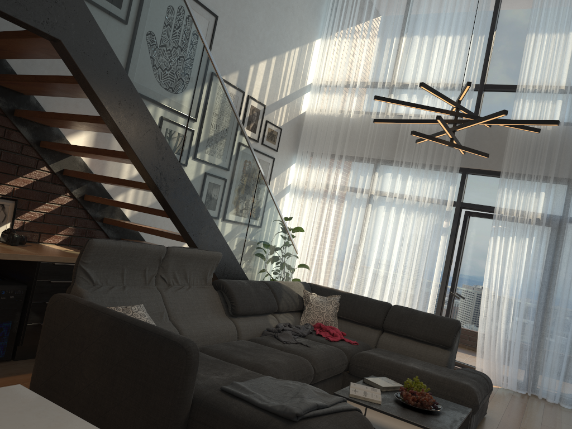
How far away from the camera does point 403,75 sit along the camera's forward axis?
22.1 feet

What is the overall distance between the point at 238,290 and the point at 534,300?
11.8 feet

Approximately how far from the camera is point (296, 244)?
277 inches

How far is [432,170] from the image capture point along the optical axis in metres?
6.27

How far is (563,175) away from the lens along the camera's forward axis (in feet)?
18.1

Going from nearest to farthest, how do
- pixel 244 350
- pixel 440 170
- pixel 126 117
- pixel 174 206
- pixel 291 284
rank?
1. pixel 126 117
2. pixel 244 350
3. pixel 174 206
4. pixel 291 284
5. pixel 440 170

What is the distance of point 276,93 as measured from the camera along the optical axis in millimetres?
6676

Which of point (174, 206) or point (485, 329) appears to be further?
point (485, 329)

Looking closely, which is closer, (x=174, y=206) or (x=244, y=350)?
(x=244, y=350)

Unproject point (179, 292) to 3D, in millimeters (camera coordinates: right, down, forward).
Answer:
(-760, 558, 3519)

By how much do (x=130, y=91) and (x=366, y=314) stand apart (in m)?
2.96

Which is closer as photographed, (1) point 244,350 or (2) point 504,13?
(1) point 244,350

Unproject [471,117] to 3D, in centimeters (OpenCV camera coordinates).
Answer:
(119, -62, 317)

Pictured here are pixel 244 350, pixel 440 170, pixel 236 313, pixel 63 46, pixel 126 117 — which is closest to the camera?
pixel 63 46

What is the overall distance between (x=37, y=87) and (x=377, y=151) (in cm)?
447

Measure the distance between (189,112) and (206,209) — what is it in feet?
2.50

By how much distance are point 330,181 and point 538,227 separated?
264 centimetres

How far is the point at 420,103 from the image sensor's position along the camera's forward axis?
21.2ft

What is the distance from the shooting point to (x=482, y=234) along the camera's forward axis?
20.7 ft

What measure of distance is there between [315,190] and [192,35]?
12.3ft

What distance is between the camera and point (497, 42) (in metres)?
6.38

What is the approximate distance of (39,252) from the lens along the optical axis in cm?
355

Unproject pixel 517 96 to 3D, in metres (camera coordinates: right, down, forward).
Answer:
(2.75, -1.40, 5.89)
